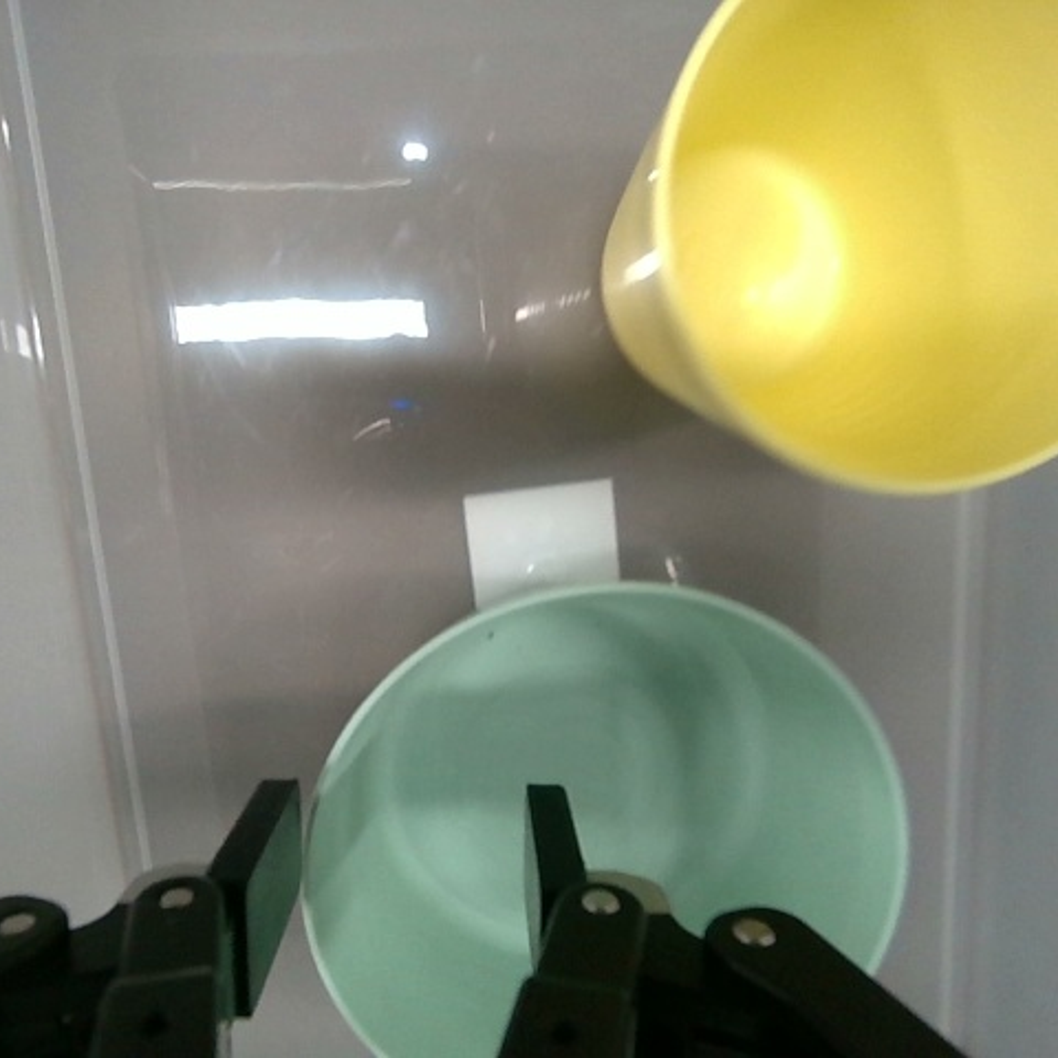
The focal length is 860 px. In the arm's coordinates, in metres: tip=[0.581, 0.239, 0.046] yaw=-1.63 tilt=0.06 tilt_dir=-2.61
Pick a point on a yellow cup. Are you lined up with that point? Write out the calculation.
Yellow cup: pixel (887, 241)
Going straight down, the gripper lands at: (416, 762)
Error right in the image ≈ 0.100 m
Error up in the image ≈ 0.119 m
Image right, in the arm's axes = (cos(yaw), sin(yaw)) = (cos(-1.63), sin(-1.63)) = (-0.059, -0.998)
Image up, in the arm's axes = (-sin(yaw), cos(yaw)) = (0.998, -0.059)
Move = error right × image right + error up × image up = 0.100 × (-0.059, -0.998) + 0.119 × (0.998, -0.059) = (0.113, -0.107) m
Target = tip + move = (0.581, 0.239) + (0.113, -0.107) = (0.694, 0.132) m
Length of the move = √(0.113² + (-0.107)²) = 0.156 m
Lined up (within 0.02 m)? 0.156 ≥ 0.02, so no
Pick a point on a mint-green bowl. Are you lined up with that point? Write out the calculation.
Mint-green bowl: pixel (726, 770)
Going straight down, the gripper lands at: (416, 762)
Error right in the image ≈ 0.077 m
Error up in the image ≈ -0.005 m
Image right, in the arm's axes = (cos(yaw), sin(yaw)) = (cos(-1.63), sin(-1.63)) = (-0.059, -0.998)
Image up, in the arm's axes = (-sin(yaw), cos(yaw)) = (0.998, -0.059)
Move = error right × image right + error up × image up = 0.077 × (-0.059, -0.998) + (-0.005) × (0.998, -0.059) = (-0.010, -0.077) m
Target = tip + move = (0.581, 0.239) + (-0.010, -0.077) = (0.571, 0.162) m
Length of the move = √((-0.010)² + (-0.077)²) = 0.078 m
Lined up (within 0.02 m)? 0.078 ≥ 0.02, so no
